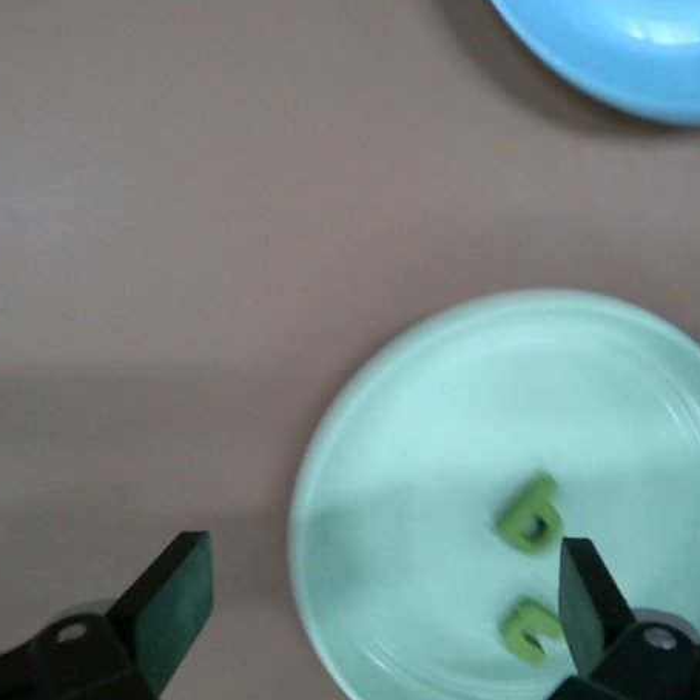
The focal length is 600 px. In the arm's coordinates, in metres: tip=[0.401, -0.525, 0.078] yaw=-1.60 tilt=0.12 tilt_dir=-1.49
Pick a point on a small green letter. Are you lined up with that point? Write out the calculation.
Small green letter: at (531, 525)
Spot straight below the gripper: (375, 481)
Error right in the image ≈ 0.065 m
Error up in the image ≈ -0.023 m
Image right, in the arm's axes = (cos(yaw), sin(yaw)) = (cos(-1.60), sin(-1.60)) = (-0.029, -1.000)
Image up, in the arm's axes = (-sin(yaw), cos(yaw)) = (1.000, -0.029)
Move = error right · image right + error up · image up = 0.065 · (-0.029, -1.000) + (-0.023) · (1.000, -0.029) = (-0.025, -0.064) m
New position = tip + move = (0.401, -0.525) + (-0.025, -0.064) = (0.376, -0.589) m
Length of the move = √((-0.025)² + (-0.064)²) = 0.069 m
Lined up (within 0.02 m)? 0.069 ≥ 0.02, so no
